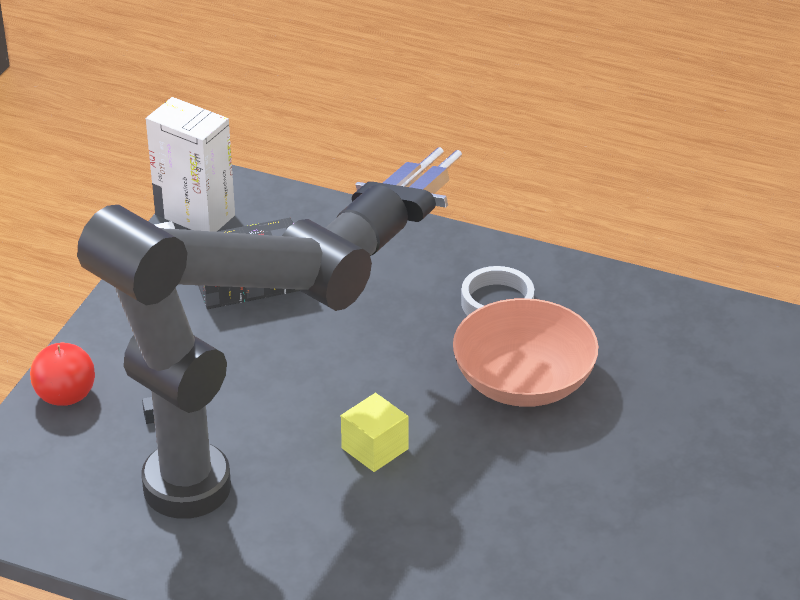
(1) If I'm looking through this camera, how far away is the box near x=191, y=166?
(1) 0.52 metres
(2) 0.91 metres
(3) 2.80 metres
(4) 1.60 metres
Solution: 3
(2) How much distance separates the camera from the bowl near x=525, y=351?
(1) 12.08 metres
(2) 2.68 metres
(3) 7.31 metres
(4) 4.43 metres
Solution: 2
(3) What's the distance from my viewpoint to the block near x=374, y=432?
(1) 2.49 metres
(2) 7.36 metres
(3) 4.29 metres
Solution: 1
(4) What's the range from the camera to the spot at x=368, y=409?
(1) 2.52 metres
(2) 3.58 metres
(3) 5.08 metres
(4) 7.21 metres
Solution: 1
(5) Which is nearest the camera out of the spot at x=523, y=224 and the spot at x=159, y=156?
(1) the spot at x=523, y=224
(2) the spot at x=159, y=156
Solution: 2
(6) How far from the spot at x=159, y=156 is the block near x=374, y=432?
(1) 2.65 metres
(2) 1.22 metres
(3) 0.56 metres
(4) 5.77 metres
Solution: 3
(7) Which would the camera see as farther away: the spot at x=640, y=35 or the spot at x=357, y=588?
(1) the spot at x=357, y=588
(2) the spot at x=640, y=35
Solution: 2
